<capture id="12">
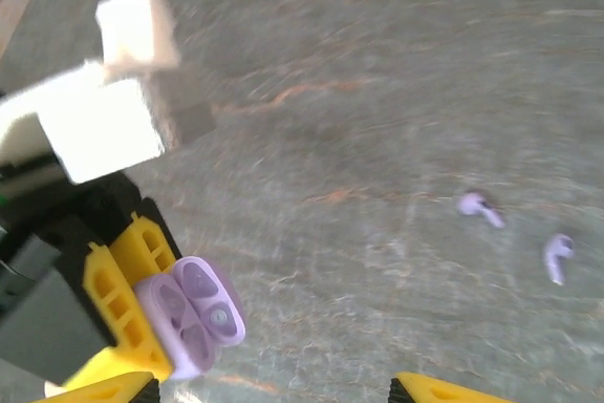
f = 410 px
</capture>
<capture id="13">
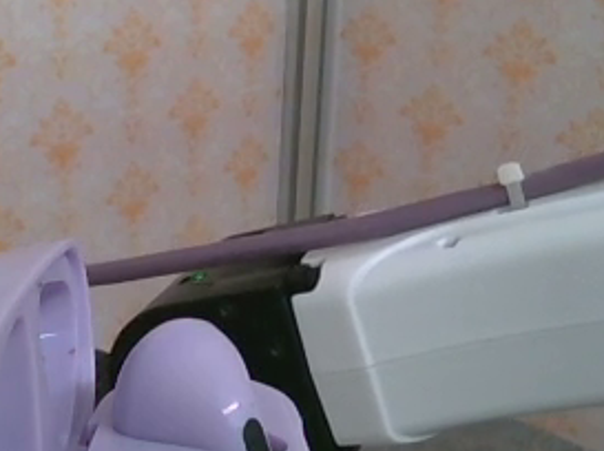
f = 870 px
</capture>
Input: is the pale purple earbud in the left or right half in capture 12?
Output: right
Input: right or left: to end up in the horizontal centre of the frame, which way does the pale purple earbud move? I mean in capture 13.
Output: right
